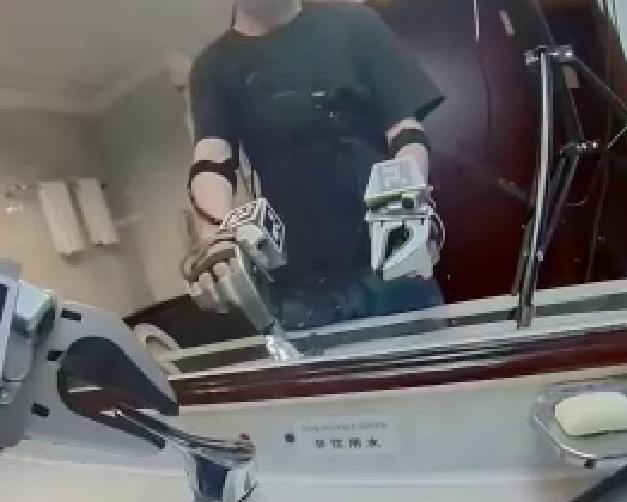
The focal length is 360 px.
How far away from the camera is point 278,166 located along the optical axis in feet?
2.89

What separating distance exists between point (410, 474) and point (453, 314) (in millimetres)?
515

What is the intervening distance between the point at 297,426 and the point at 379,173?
0.41 m

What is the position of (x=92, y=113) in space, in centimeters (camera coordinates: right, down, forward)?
(-122.8, -88.0, 192.4)

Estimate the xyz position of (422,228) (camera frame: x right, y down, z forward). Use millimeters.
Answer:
(153, -35, 530)

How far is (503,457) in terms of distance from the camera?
272 mm

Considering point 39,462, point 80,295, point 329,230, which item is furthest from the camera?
point 80,295

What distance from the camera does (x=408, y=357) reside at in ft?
0.95

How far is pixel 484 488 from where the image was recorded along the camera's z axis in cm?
26.3

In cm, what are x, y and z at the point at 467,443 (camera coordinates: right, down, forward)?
(14.1, 15.7, 28.0)

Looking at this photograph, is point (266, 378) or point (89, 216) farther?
point (89, 216)

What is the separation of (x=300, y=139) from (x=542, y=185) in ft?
1.81

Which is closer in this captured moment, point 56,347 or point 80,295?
point 56,347

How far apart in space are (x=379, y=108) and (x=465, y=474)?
74.6cm

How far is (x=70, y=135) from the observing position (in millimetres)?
1760

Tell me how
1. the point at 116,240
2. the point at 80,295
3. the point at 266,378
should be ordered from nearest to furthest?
the point at 266,378, the point at 80,295, the point at 116,240

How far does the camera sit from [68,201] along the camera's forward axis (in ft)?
5.14

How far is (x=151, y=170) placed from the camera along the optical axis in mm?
1908

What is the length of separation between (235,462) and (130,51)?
213.3 cm

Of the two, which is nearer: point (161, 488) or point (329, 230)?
point (161, 488)

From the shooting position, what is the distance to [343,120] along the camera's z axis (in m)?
0.84

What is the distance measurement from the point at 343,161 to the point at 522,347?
0.65 meters

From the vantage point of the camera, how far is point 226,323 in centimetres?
194.4
